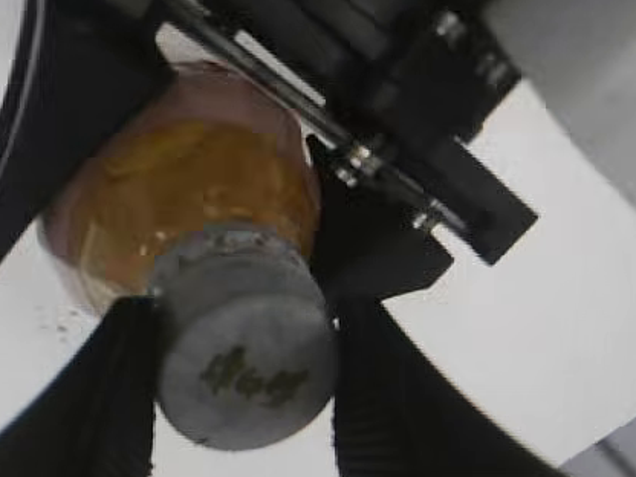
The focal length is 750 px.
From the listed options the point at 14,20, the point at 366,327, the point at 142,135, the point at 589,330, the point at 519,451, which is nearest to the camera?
the point at 519,451

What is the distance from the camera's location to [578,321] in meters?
0.46

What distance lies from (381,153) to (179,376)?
58 mm

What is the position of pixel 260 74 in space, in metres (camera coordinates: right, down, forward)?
(-0.011, -0.032, 0.146)

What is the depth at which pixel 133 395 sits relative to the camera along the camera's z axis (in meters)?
0.10

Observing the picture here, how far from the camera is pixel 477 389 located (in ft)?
1.48

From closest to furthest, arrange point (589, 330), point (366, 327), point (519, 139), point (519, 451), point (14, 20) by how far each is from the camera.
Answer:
point (519, 451) < point (366, 327) < point (14, 20) < point (519, 139) < point (589, 330)

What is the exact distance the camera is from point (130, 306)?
0.11m

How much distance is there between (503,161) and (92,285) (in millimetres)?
288

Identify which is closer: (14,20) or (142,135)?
(142,135)

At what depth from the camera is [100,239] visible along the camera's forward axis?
0.459ft

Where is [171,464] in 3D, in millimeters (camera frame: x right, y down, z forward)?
(-76, 117, 392)

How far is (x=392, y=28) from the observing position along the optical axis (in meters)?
0.12

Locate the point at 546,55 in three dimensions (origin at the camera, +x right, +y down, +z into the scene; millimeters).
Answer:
(25, -20, 83)

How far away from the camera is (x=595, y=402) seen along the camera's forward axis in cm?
49.7

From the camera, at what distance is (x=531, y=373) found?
0.46 meters

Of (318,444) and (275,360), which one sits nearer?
(275,360)

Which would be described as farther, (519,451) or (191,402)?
(191,402)

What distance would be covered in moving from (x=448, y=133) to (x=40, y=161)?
0.238 feet

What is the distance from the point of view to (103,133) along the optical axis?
0.13 m

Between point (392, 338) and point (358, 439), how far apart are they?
0.01m

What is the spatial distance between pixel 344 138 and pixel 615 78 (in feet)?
0.22

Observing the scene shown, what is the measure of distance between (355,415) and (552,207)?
33.9cm
